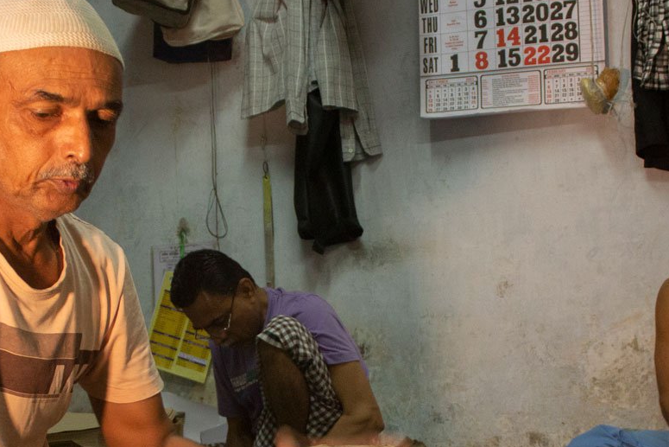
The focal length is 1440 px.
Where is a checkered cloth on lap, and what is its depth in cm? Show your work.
Location: (313, 379)
Endpoints: (298, 321), (306, 434)
Span in pixels = sqrt((306 - 298)^2 + (434 - 321)^2) = 113 px
Physical span: about 24.4 cm
Distance = focal length * physical span / span in pixels = 1440 * 24.4 / 113 = 310.9 cm
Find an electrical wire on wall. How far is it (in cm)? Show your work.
Location: (214, 194)
Endpoints: (211, 61), (217, 248)
Span in pixels = sqrt((217 - 211)^2 + (248 - 61)^2) = 187 px
Physical span: about 57.0 cm
Distance = focal length * physical span / span in pixels = 1440 * 57.0 / 187 = 438.9 cm
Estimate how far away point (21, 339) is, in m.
1.99
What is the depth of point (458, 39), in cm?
389.0
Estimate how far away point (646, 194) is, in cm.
384.5
